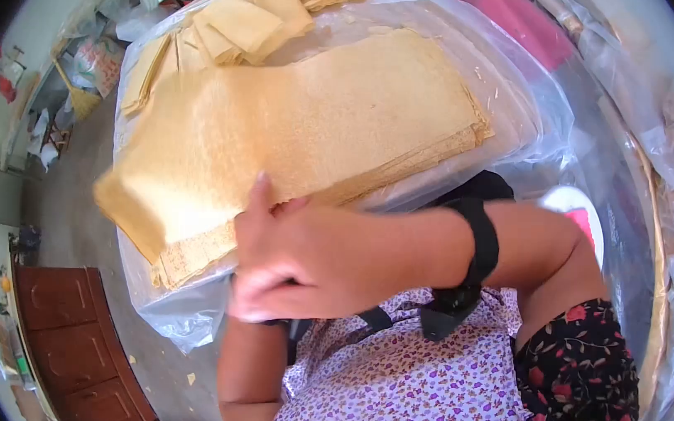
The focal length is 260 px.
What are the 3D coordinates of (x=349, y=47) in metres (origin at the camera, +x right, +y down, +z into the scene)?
(0.023, -0.345, 0.461)

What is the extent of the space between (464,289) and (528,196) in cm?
61.5

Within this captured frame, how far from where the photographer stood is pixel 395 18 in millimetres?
478

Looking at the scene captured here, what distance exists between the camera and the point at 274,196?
0.339 metres

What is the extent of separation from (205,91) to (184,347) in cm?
84.0

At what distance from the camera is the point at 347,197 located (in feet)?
1.309

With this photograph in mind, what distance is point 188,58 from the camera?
53.2 centimetres

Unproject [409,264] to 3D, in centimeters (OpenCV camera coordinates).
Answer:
(4.7, 3.5, 16.0)

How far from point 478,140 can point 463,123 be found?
0.040m

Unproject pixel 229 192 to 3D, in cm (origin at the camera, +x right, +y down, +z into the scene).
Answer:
(-14.1, -2.5, 31.5)

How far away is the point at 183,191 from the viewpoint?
11.93 inches

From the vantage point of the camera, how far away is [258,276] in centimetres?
16.4

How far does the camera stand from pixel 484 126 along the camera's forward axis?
1.313 ft

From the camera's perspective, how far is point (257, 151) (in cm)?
35.2

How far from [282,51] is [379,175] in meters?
0.370

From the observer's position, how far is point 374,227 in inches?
6.87
